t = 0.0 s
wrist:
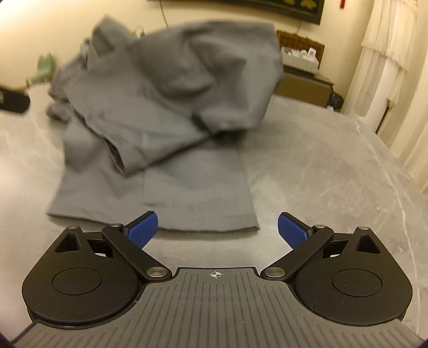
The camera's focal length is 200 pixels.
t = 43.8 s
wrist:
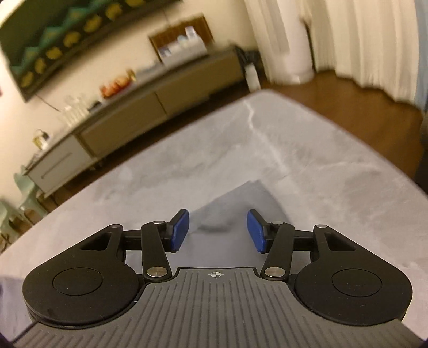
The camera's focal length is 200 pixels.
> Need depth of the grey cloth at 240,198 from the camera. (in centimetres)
23 cm.
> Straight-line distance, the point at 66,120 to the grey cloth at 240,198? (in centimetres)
159 cm.
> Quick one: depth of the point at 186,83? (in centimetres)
112 cm.
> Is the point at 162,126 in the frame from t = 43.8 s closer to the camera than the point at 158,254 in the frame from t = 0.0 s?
No.
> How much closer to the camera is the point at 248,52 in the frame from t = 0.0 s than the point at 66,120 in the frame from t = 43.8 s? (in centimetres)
93 cm.
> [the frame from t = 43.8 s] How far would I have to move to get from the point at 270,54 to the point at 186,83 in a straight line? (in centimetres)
68 cm.
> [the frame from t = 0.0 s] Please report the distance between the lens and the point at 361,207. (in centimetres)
24 cm.
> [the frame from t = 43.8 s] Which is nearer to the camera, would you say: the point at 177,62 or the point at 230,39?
The point at 177,62.
